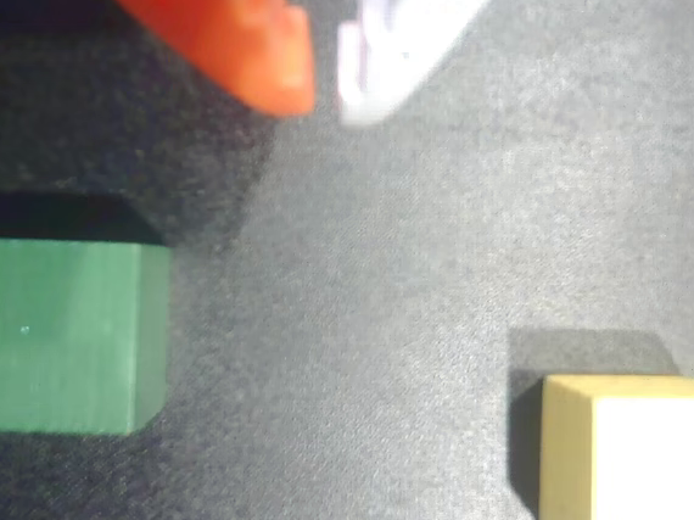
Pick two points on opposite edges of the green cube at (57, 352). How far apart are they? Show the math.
Physical size ≈ 2.5 cm
Opposite edges: (55, 431), (62, 242)
Size in the image = √((62 − 55)² + (431 − 242)²) = 189 px
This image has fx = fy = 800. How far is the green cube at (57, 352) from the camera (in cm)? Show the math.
Distance from the camera = focal length × physical size ÷ size in the image = 800 × 2.5 ÷ 189 = 10.6 cm
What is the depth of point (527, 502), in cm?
12.2
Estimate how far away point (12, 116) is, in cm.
12.8
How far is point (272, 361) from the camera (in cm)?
12.4
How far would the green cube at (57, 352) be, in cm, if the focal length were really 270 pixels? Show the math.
Distance from the camera = focal length × physical size ÷ size in the image = 270 × 2.5 ÷ 189 = 3.6 cm
